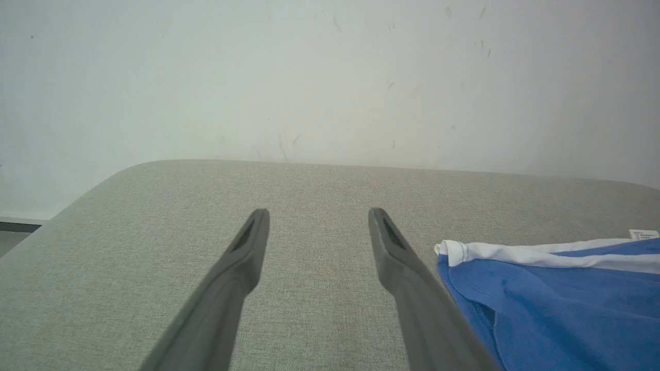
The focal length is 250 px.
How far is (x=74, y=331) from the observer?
19.7 cm

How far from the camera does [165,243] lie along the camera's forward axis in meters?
0.28

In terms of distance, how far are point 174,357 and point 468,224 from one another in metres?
0.34

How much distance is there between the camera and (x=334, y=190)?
378 mm

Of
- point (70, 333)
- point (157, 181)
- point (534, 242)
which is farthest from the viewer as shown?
point (157, 181)

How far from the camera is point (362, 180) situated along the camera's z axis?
41.5 centimetres

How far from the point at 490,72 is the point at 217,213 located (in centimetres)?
57.5

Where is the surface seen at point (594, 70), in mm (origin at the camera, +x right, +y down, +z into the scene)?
(544, -260, 484)

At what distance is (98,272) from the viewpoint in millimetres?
247

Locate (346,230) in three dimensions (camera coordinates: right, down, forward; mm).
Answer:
(19, 40, 298)

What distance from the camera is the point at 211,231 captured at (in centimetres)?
29.6

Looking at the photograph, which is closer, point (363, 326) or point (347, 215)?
point (363, 326)

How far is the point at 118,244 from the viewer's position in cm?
28.0

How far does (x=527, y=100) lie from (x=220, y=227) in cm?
64.9

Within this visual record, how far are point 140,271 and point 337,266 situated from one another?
19.8 centimetres

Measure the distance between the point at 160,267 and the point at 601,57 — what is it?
830mm

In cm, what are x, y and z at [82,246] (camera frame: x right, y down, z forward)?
(-28.7, 5.7, 28.1)

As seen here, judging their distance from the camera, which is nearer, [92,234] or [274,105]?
[92,234]

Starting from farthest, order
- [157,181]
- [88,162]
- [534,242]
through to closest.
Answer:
[88,162] > [157,181] > [534,242]

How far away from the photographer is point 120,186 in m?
0.40

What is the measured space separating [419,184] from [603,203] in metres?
0.29

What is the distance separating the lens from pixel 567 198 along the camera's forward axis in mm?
387

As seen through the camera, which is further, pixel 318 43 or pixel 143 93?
pixel 143 93
